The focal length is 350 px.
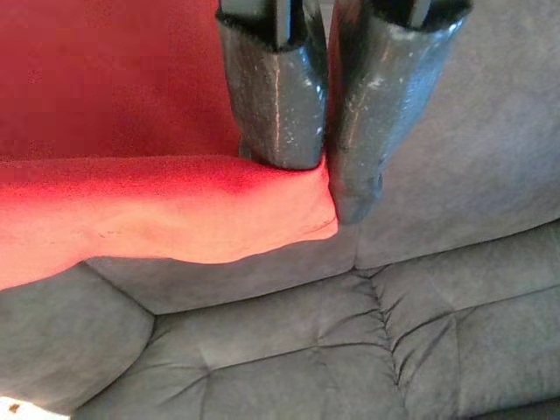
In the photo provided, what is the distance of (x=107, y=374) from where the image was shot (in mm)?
709

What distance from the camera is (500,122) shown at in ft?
1.57

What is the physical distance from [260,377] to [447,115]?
1.971 ft

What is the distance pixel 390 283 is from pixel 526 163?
35.9 cm

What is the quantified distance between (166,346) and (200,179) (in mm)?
777

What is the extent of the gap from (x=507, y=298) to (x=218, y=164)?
0.82m

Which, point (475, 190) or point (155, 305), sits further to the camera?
point (155, 305)

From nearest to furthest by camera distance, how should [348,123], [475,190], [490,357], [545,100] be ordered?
[348,123] → [545,100] → [475,190] → [490,357]

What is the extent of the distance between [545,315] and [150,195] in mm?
859

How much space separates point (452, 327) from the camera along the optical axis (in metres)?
0.72

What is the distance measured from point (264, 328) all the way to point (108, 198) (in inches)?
28.14

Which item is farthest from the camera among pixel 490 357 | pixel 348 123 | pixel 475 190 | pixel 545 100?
pixel 490 357

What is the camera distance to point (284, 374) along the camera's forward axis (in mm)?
715

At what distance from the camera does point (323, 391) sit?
0.70 m

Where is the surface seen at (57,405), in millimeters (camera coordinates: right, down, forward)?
(-469, 399, 713)

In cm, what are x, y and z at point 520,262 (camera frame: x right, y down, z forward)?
(50.4, 10.4, 72.5)

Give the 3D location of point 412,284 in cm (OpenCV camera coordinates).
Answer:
(28.5, 15.5, 75.3)

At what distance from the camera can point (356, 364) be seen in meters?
0.72

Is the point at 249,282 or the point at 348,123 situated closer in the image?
the point at 348,123

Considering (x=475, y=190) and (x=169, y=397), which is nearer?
(x=475, y=190)

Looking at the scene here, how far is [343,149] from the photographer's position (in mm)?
65

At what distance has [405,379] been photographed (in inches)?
28.07

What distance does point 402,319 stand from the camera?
29.41 inches
